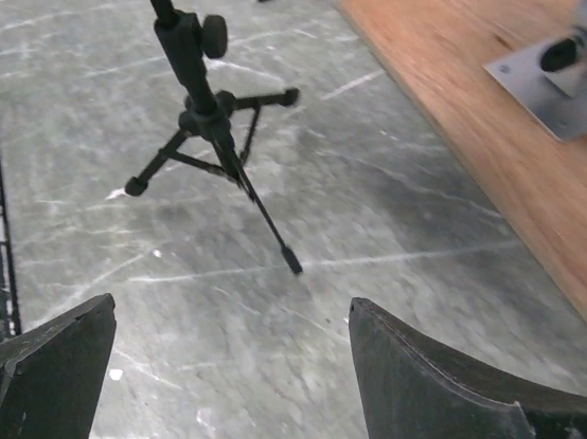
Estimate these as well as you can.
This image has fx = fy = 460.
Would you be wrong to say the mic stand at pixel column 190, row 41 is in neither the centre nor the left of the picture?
yes

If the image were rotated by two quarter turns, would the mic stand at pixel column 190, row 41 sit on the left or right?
right

